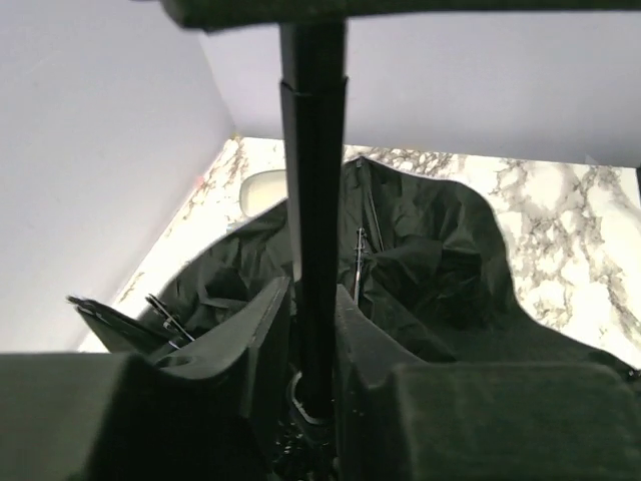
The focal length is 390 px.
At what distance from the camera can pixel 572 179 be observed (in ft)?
1.954

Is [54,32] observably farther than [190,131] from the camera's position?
No

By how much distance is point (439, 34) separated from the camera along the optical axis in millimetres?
567

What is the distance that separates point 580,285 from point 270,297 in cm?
50.2

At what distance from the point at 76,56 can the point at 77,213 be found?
20.4 centimetres

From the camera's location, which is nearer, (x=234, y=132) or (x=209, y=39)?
(x=209, y=39)

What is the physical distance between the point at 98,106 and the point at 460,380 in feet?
2.082

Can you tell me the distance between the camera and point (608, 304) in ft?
1.536

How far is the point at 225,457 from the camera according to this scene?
6.2cm

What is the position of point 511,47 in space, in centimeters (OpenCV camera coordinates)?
(26.8, -28.2, 55.3)

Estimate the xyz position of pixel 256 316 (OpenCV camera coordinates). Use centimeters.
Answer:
(-1.8, 1.9, 10.5)

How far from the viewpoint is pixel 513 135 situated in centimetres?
65.2

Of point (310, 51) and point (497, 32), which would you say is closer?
point (310, 51)

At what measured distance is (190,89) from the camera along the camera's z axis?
27.68 inches

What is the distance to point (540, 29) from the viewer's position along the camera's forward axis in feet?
1.714

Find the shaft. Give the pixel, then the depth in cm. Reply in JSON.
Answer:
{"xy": [312, 180], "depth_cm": 7.9}

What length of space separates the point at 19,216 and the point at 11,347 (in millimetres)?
161

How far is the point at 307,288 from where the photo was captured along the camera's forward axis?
103 mm
